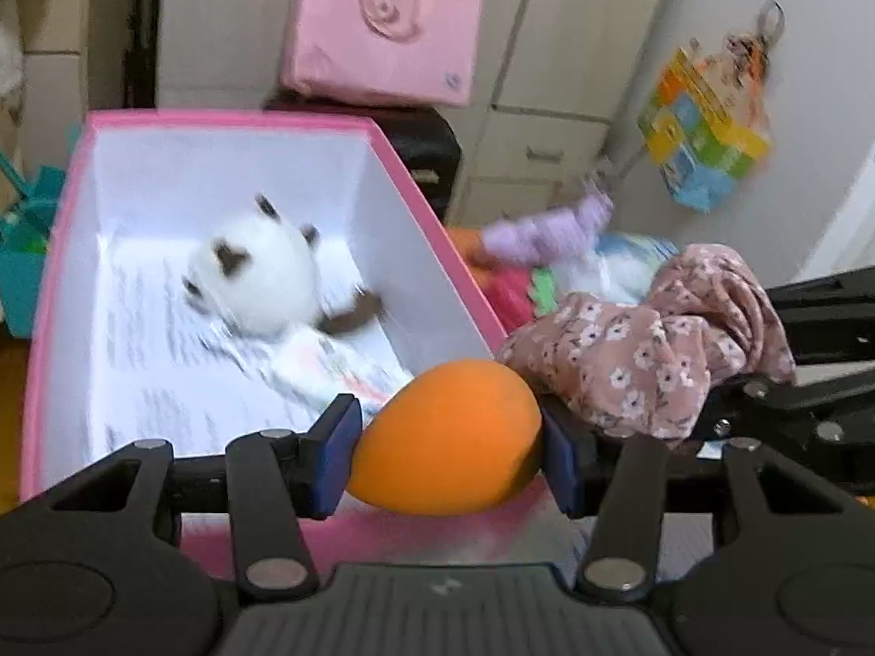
Input: Find the true width of the orange egg-shaped sponge. Roughly is fine.
Output: 40 millimetres.
Input: depth from camera for the orange egg-shaped sponge
Roughly is fine.
Output: 127 millimetres.
